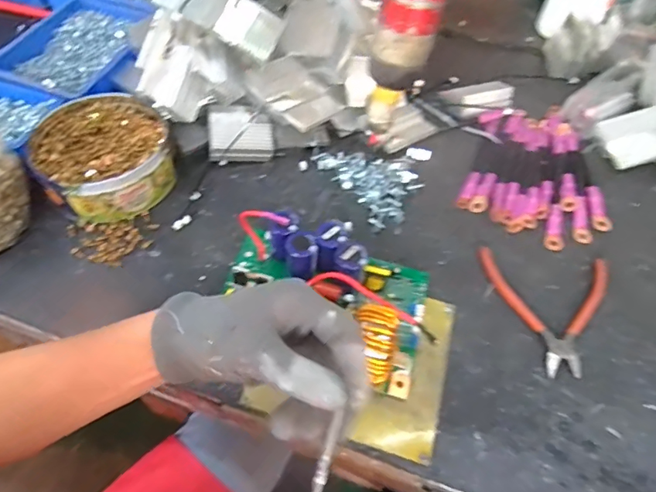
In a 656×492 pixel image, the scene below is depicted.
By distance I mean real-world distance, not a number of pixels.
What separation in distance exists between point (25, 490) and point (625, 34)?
140.8 centimetres

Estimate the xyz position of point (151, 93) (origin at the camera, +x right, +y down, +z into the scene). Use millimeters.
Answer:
(-194, -167, 516)

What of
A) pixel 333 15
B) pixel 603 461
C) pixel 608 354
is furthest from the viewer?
pixel 333 15

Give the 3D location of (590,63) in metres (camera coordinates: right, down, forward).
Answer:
(0.382, -0.267, 0.706)

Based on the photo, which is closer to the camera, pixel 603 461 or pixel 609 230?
pixel 603 461

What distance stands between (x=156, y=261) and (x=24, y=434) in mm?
214

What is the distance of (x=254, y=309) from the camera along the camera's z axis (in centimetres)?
27.8

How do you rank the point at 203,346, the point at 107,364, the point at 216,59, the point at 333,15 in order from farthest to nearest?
1. the point at 333,15
2. the point at 216,59
3. the point at 107,364
4. the point at 203,346

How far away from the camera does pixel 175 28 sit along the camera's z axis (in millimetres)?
513

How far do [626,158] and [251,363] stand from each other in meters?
0.56

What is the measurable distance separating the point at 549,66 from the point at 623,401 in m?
0.51

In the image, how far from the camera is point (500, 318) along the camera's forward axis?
0.48m

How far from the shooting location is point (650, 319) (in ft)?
1.60

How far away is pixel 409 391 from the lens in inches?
16.78

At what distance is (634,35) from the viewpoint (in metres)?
0.68

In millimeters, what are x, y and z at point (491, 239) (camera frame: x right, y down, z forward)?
(181, -7, 535)

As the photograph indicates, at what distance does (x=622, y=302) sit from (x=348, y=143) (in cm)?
35.3

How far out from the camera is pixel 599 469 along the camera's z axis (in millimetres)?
401

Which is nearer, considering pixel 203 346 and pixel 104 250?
pixel 203 346

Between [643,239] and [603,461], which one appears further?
[643,239]

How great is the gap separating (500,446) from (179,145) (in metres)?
0.46

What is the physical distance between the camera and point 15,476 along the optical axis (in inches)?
40.31

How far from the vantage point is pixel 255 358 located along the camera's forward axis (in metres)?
0.26
